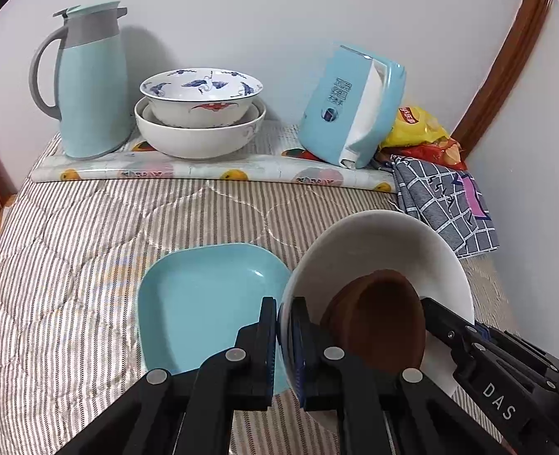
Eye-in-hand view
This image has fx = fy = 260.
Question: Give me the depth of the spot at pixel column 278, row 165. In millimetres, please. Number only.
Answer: 353

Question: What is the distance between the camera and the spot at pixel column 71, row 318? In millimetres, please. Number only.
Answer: 180

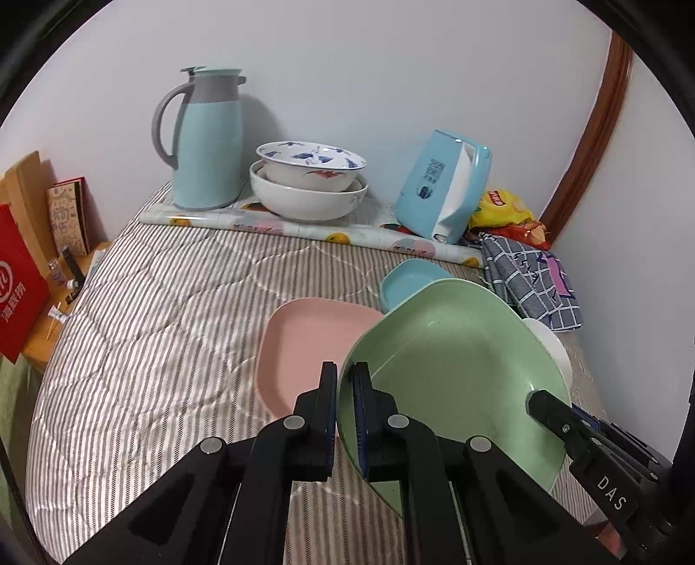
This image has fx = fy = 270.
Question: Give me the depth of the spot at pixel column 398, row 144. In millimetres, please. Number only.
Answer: 465

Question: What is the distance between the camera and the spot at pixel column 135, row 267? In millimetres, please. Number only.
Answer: 280

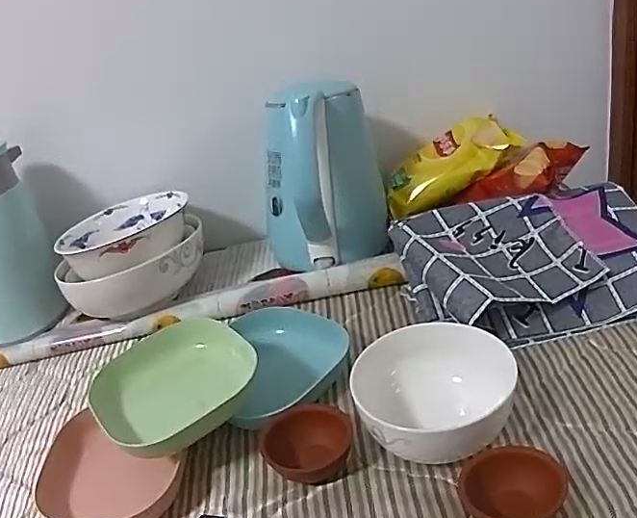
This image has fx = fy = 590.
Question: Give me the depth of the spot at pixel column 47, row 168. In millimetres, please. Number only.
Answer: 769

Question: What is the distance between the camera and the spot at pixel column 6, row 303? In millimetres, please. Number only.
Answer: 686

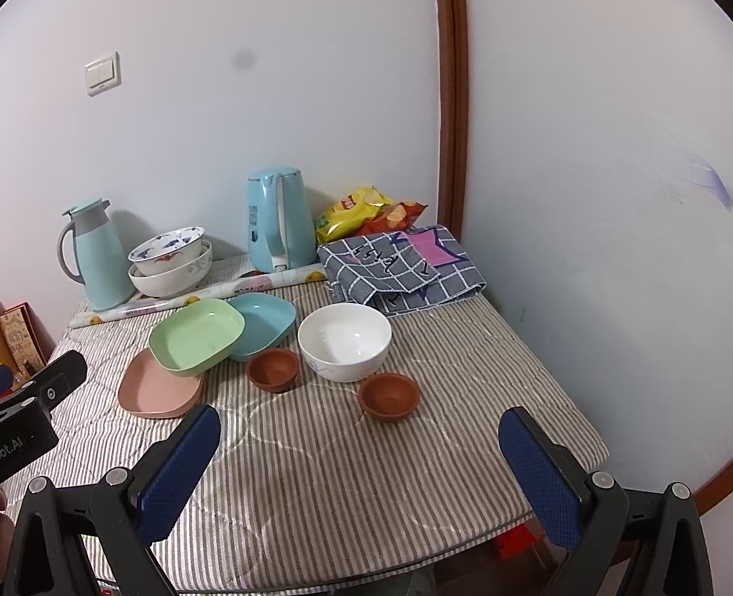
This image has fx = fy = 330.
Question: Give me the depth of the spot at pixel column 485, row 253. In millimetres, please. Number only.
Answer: 754

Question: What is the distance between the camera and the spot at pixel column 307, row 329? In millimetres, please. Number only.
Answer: 438

